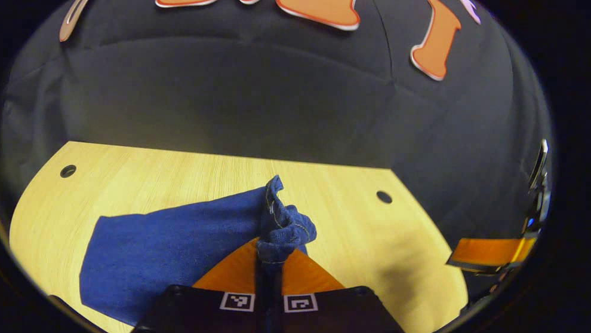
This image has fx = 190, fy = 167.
distance to the point at [169, 61] minus distance to the bunched jeans near [175, 242]:
46 millimetres
the point at [331, 213] depth value:
378 millimetres
measured distance the bunched jeans near [175, 242] to the point at [169, 61]:
339 millimetres
farther from viewpoint the point at [334, 270] vs the point at [208, 188]:
the point at [208, 188]
depth reading for the point at [147, 66]:
226 millimetres
the point at [219, 98] depth:
325 millimetres
the point at [226, 95] distance from lens:
323 millimetres
